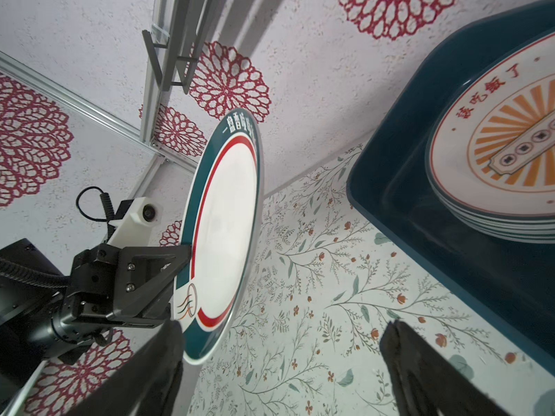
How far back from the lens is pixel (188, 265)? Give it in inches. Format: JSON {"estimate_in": 9.5}
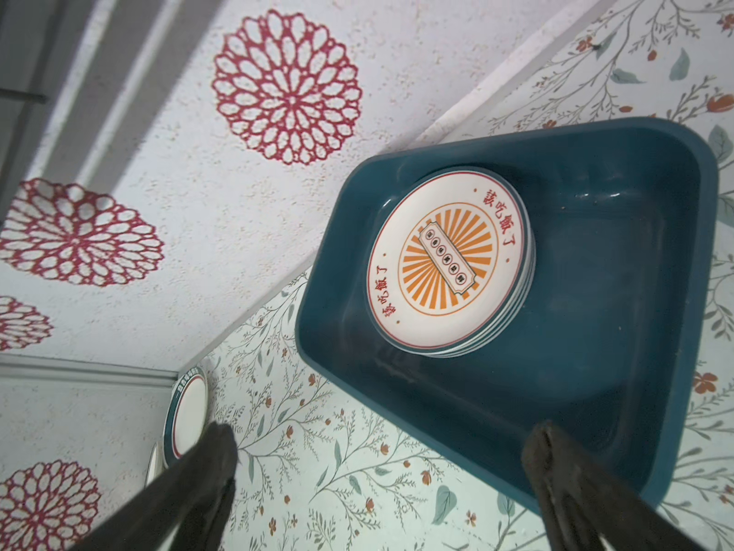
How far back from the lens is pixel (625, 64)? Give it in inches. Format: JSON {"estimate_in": 10.9}
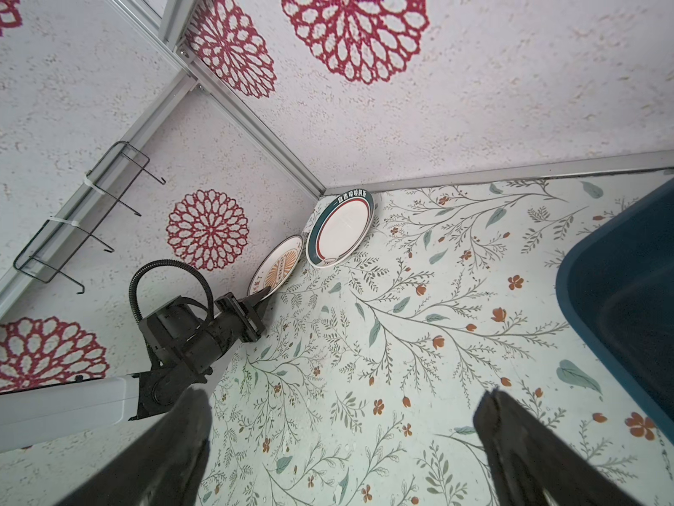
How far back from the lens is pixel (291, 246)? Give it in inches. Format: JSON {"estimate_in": 27.1}
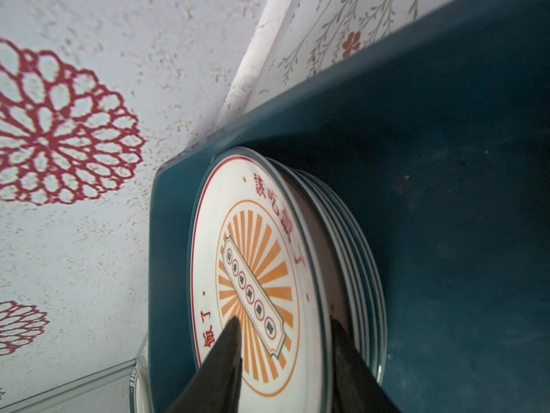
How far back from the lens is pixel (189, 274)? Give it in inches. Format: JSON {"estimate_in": 8.9}
